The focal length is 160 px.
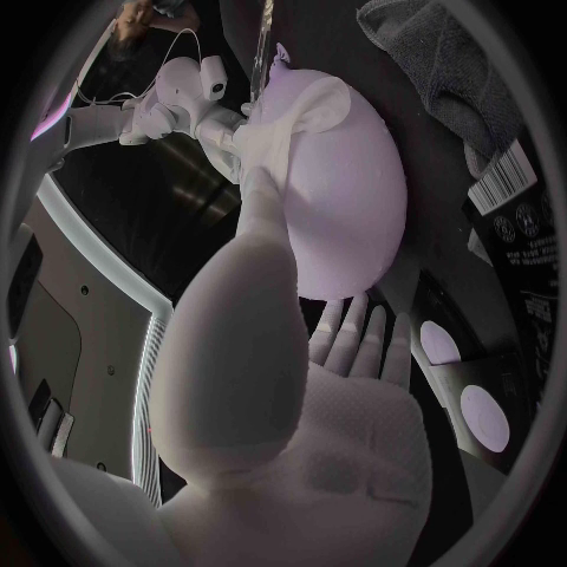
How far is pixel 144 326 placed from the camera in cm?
111.3

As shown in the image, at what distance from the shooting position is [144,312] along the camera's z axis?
3.701 feet

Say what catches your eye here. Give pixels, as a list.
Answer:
- mask [288,124]
- balloon [350,200]
- barcode [503,178]
- cloth [448,60]
